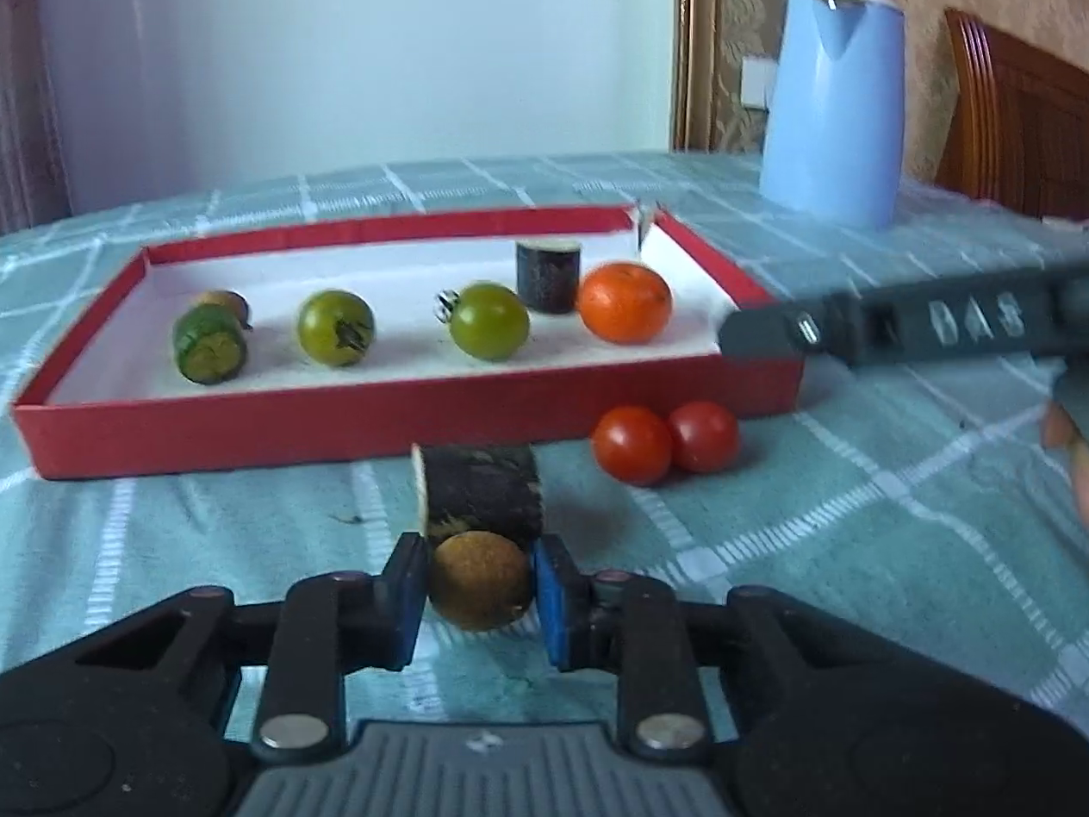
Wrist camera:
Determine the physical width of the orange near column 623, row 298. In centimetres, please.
5 centimetres
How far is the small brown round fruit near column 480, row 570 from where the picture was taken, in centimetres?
14 centimetres
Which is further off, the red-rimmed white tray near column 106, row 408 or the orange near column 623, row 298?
The orange
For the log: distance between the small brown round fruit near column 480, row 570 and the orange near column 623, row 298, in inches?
7 inches
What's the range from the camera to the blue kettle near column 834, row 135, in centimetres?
50 centimetres
